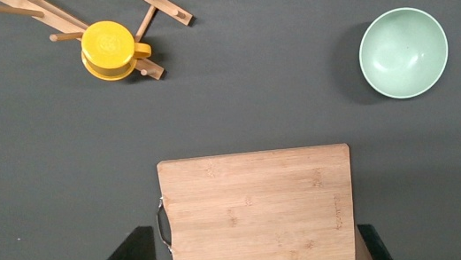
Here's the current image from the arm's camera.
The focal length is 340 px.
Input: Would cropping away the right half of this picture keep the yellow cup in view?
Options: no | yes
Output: yes
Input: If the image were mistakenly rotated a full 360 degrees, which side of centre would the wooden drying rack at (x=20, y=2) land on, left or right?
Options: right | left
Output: left
